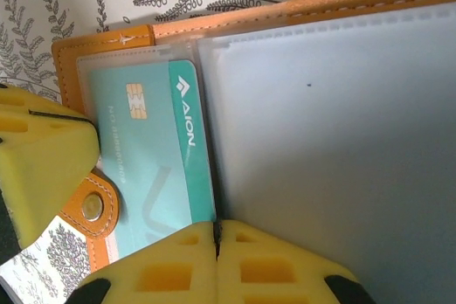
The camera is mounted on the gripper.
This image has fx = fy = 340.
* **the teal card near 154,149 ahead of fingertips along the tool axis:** 18 mm.
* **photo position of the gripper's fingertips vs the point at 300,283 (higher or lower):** Higher.
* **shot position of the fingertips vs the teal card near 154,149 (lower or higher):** Lower.
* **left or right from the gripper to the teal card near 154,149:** Left.
